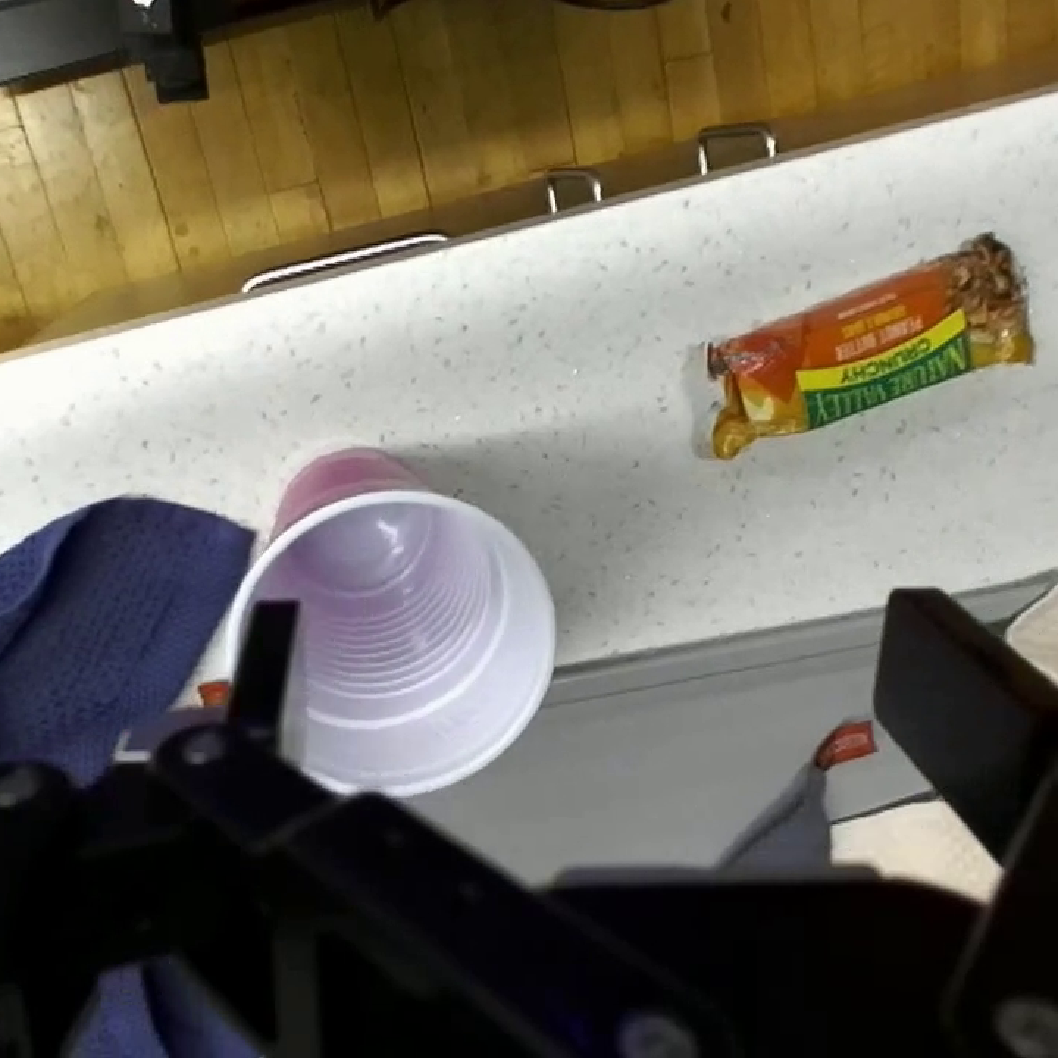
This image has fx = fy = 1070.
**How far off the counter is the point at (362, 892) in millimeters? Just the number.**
317

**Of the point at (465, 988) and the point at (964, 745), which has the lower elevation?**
point at (964, 745)

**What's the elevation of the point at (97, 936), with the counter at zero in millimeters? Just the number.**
294

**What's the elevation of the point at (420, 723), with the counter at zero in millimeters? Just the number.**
93

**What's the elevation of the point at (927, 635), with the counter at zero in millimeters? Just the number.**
265

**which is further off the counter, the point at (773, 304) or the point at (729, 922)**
point at (729, 922)

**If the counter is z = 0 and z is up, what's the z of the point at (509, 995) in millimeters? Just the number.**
330

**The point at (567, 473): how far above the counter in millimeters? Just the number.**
0

